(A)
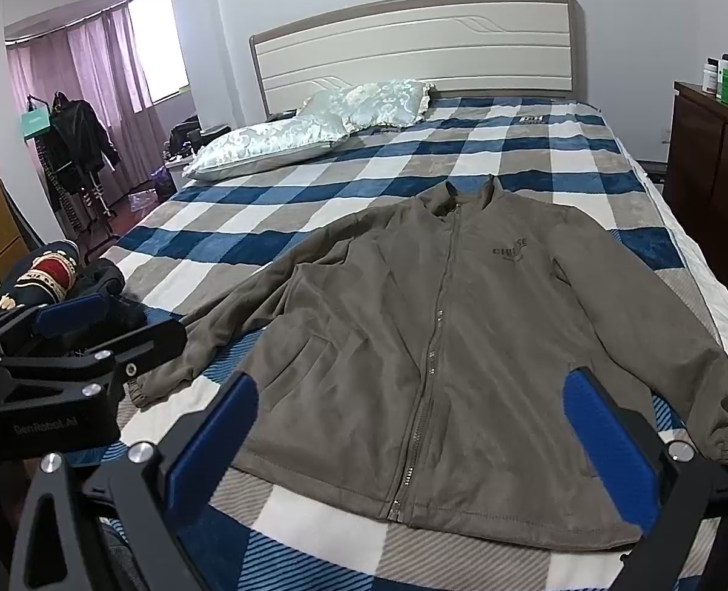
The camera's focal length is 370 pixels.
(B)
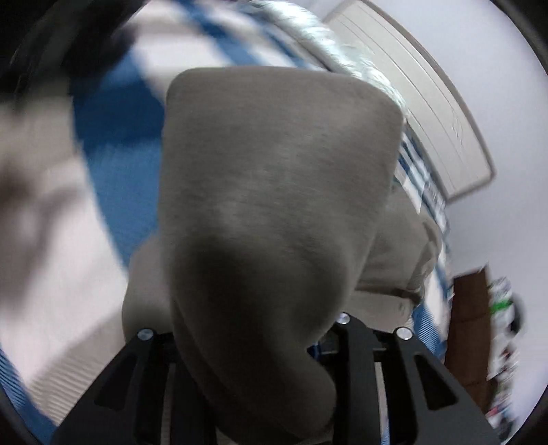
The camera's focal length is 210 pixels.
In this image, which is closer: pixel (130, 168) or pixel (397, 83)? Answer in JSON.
{"estimate": "pixel (130, 168)"}

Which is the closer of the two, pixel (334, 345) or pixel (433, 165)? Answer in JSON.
{"estimate": "pixel (334, 345)"}

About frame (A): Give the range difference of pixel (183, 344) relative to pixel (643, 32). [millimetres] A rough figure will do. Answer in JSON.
{"estimate_mm": -877}

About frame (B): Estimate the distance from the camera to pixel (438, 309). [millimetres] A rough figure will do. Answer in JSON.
{"estimate_mm": 522}

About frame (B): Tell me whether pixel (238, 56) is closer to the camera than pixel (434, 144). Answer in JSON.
{"estimate": true}

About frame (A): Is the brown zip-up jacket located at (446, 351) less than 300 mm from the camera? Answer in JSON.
{"estimate": false}

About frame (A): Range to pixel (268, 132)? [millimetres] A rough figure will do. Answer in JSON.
{"estimate_mm": 1313}

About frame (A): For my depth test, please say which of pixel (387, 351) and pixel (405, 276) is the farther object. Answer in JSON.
{"estimate": "pixel (405, 276)"}

